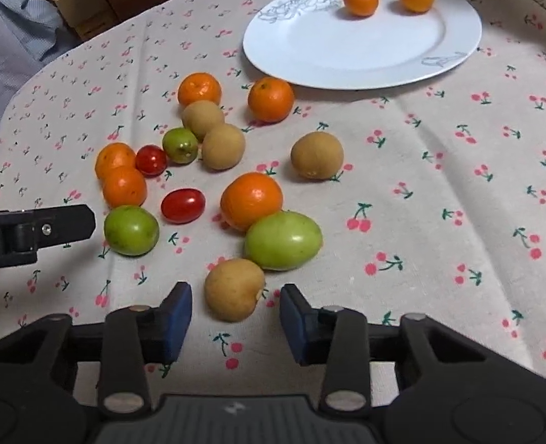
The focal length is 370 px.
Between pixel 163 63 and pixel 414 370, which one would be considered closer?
pixel 414 370

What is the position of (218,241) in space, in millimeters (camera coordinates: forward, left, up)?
(205, 30, -11)

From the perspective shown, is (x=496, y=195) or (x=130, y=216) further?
(x=130, y=216)

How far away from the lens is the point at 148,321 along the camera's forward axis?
0.319 feet

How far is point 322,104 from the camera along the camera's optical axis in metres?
0.243

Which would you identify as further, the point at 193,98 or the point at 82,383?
the point at 193,98

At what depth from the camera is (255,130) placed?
0.248 meters

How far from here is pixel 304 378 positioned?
15.2cm

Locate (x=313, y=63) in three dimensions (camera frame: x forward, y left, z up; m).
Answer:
(0.268, -0.033, 0.120)

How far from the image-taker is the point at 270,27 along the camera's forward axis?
0.305 metres

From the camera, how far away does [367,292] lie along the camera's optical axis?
16.7 cm

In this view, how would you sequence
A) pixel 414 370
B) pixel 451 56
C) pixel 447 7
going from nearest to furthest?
pixel 414 370, pixel 451 56, pixel 447 7

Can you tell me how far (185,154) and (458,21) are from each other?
0.241m

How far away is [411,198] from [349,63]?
0.417 ft

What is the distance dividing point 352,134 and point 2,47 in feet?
2.211

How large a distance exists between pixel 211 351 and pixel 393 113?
0.175m

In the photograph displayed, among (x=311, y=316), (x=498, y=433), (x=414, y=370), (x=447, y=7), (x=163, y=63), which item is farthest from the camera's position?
(x=163, y=63)

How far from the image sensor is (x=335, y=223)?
0.192 meters

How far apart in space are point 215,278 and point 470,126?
17.1cm

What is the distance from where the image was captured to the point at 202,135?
0.246m

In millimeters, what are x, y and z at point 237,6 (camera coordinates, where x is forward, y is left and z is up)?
(367, 34, 237)

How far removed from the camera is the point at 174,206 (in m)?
0.212

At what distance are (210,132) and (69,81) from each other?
0.949 feet
